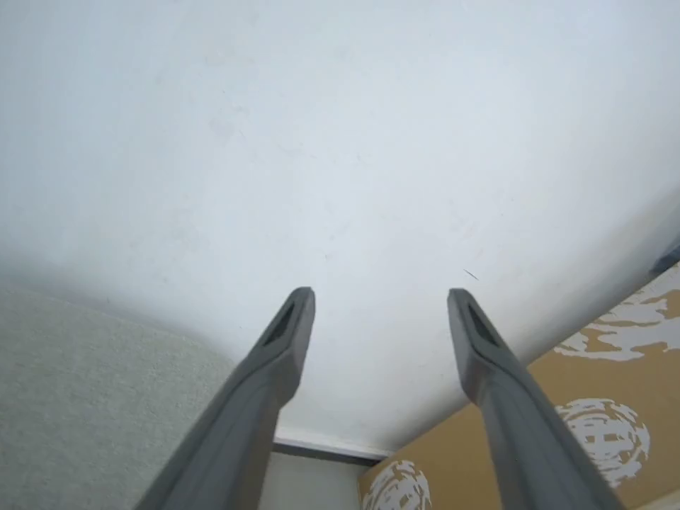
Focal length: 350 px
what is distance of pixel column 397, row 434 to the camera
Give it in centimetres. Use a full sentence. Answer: Pixel column 397, row 434 sits 82.4 centimetres from the camera.
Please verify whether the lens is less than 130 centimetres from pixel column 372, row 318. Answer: Yes.
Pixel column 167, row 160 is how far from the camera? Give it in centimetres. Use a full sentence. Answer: From where the picture was taken, pixel column 167, row 160 is about 37.5 centimetres away.
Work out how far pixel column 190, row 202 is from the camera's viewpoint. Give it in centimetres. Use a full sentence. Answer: Pixel column 190, row 202 lies at roughly 40.9 centimetres from the camera.
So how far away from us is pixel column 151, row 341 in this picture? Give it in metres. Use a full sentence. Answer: From the lens, pixel column 151, row 341 is about 0.399 metres away.
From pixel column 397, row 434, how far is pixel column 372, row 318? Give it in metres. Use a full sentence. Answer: A straight line from pixel column 397, row 434 to pixel column 372, row 318 would be 0.427 metres long.
